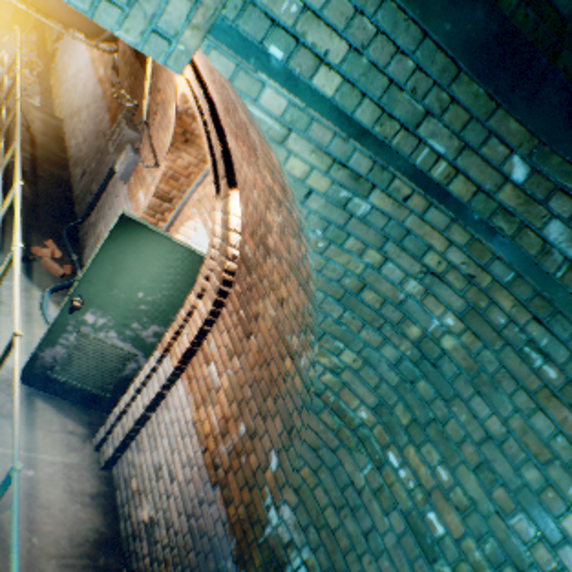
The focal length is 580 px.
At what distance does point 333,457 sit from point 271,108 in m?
2.04

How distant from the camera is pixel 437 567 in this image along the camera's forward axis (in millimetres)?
2773

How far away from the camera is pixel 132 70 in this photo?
9.19 meters

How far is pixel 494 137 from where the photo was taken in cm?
289

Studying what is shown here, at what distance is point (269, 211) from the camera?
379 cm

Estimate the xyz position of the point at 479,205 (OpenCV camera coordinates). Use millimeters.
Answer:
(1003, -410, 3003)

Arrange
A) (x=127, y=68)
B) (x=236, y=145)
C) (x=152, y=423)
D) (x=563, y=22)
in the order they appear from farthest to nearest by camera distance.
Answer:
(x=127, y=68), (x=152, y=423), (x=236, y=145), (x=563, y=22)

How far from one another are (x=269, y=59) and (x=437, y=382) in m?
1.83

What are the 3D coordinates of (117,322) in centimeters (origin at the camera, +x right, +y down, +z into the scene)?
(-160, 36, 564)

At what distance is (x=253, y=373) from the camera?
4.26 m

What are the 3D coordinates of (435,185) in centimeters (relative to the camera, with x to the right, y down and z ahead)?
(76, -50, 295)

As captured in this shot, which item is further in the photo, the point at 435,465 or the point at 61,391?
the point at 61,391

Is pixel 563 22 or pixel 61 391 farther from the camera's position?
pixel 61 391

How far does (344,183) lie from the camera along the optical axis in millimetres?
2842

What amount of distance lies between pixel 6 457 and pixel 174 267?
85.6 inches

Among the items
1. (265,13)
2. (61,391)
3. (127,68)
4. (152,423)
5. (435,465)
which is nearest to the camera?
(265,13)

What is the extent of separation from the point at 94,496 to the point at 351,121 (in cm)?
423

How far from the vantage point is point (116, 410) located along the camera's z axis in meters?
5.60

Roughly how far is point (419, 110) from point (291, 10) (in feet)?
2.59

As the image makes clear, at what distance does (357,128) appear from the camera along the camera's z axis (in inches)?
105

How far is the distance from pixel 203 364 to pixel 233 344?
1.52ft

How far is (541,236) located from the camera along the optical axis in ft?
9.52

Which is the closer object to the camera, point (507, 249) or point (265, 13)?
point (265, 13)
